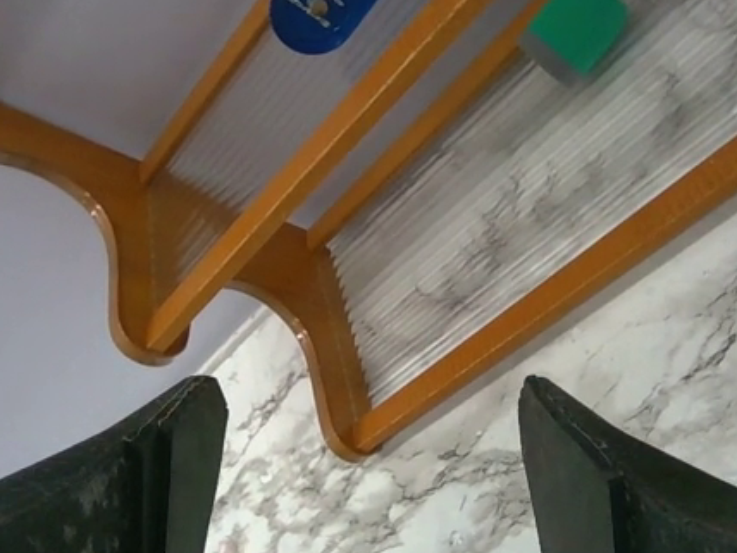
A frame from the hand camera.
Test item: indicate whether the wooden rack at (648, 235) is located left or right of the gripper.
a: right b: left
a
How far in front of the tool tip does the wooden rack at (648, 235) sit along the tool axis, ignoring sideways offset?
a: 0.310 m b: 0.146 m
b
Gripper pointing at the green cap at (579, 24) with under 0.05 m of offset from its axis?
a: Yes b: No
b
